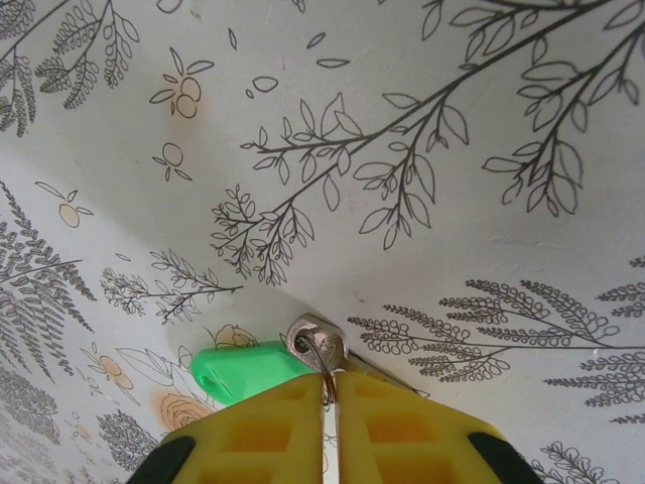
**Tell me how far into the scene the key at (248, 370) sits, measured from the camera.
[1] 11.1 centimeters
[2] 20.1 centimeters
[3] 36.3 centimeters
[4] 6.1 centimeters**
[1]

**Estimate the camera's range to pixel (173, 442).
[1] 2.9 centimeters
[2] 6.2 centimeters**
[2]

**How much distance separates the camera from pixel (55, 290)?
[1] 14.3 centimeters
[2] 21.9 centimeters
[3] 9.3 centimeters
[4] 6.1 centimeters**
[1]

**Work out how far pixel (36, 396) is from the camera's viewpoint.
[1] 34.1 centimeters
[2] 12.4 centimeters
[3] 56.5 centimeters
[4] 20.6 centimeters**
[4]

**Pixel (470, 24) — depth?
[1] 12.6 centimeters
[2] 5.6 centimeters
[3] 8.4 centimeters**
[2]

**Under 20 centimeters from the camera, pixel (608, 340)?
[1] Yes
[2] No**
[1]

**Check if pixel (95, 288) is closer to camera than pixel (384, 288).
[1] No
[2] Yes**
[1]

